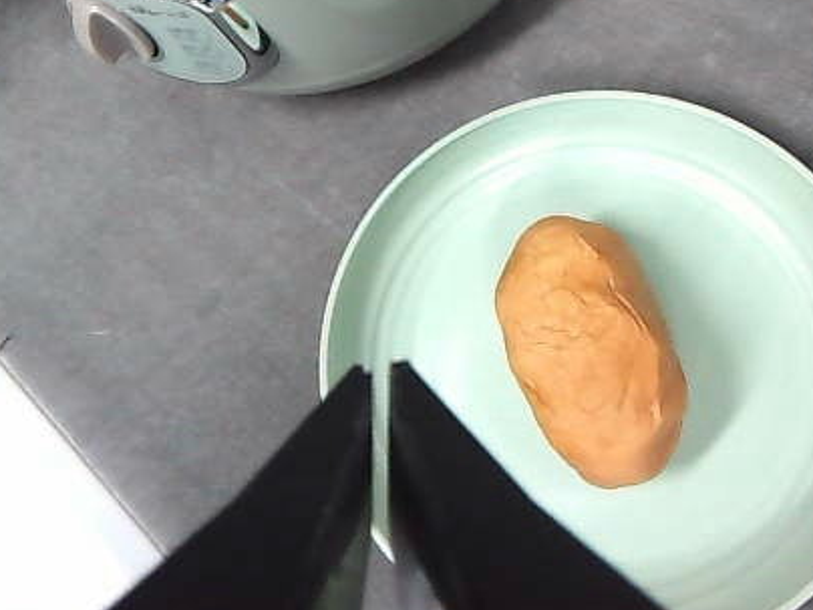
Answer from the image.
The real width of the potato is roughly 5.3 cm.
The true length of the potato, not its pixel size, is 9.0 cm.
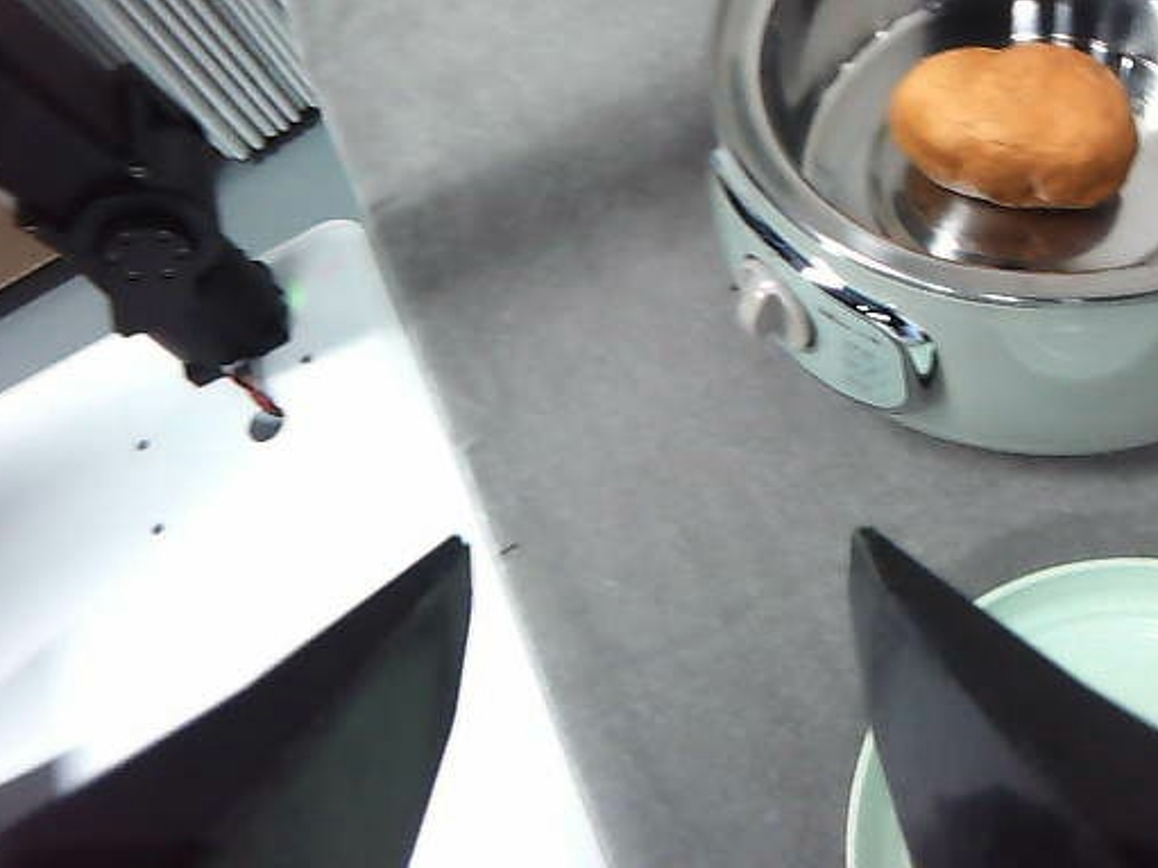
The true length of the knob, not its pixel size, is 3.5 cm.
